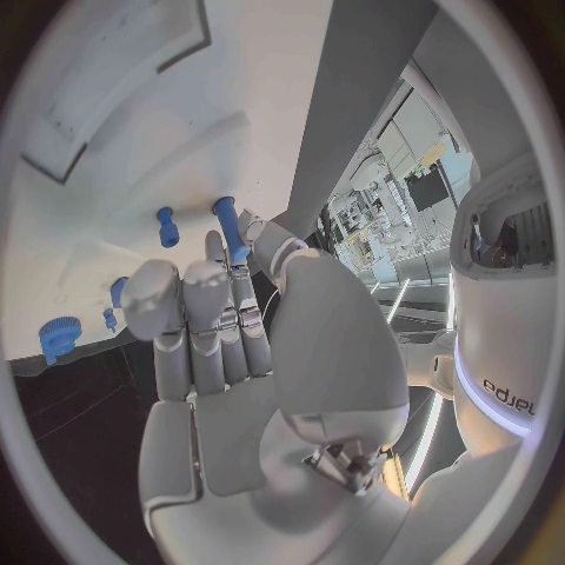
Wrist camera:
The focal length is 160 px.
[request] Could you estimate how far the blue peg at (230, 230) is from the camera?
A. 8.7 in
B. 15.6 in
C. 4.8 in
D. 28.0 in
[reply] C.
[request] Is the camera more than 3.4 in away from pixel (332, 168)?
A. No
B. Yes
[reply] B.
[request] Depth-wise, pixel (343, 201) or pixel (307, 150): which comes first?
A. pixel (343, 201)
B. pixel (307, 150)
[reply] B.
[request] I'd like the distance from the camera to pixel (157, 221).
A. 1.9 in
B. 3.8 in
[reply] B.
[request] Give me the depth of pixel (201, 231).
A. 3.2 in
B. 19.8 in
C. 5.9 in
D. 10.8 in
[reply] C.
